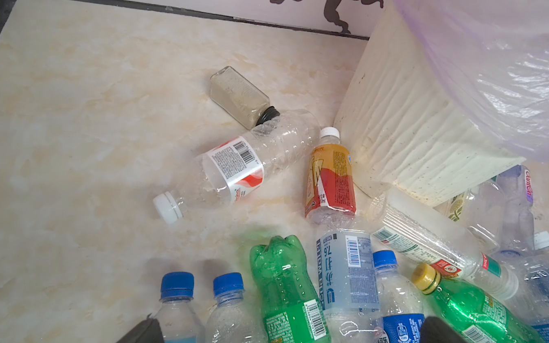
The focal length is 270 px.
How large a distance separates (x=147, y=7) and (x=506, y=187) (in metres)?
0.67

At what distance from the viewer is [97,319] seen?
266mm

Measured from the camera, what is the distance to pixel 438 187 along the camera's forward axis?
1.086 feet

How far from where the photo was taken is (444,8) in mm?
212

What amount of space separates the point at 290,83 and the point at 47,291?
41.4 cm

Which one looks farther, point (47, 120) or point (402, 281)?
point (47, 120)

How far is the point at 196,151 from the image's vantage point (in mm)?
377

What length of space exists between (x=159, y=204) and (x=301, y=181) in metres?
0.19

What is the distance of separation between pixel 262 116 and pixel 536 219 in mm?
497

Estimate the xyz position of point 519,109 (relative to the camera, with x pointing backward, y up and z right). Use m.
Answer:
(-0.197, 0.043, 0.184)

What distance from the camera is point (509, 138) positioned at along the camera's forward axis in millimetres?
212

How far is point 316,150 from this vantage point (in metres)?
0.37

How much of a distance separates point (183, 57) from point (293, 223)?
1.019ft

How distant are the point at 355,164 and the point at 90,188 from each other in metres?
0.33

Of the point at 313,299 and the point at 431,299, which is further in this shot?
the point at 431,299

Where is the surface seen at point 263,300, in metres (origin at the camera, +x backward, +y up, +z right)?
(-0.275, -0.123, -0.010)

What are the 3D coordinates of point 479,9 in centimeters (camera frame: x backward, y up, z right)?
(-19.1, 10.7, 14.5)

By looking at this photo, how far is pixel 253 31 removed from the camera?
0.53m

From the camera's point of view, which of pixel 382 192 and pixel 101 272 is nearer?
pixel 101 272

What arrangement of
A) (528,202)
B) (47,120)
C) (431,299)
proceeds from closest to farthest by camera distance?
(431,299) → (47,120) → (528,202)

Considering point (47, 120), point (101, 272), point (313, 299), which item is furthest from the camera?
point (47, 120)

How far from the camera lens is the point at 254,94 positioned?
1.302 feet

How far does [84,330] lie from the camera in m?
0.26
